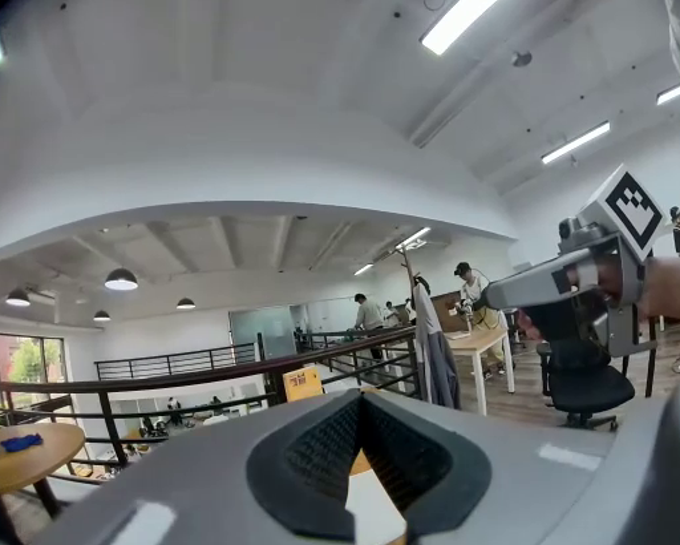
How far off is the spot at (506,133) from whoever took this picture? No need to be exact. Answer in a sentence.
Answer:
The spot at (506,133) appears at a camera distance of 91 inches.
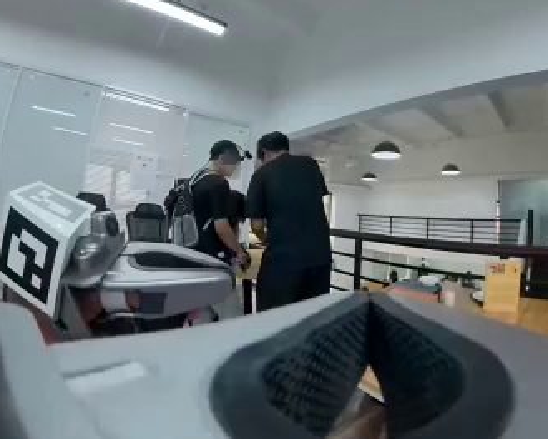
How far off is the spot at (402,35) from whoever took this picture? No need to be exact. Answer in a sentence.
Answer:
The spot at (402,35) appears at a camera distance of 67 inches.
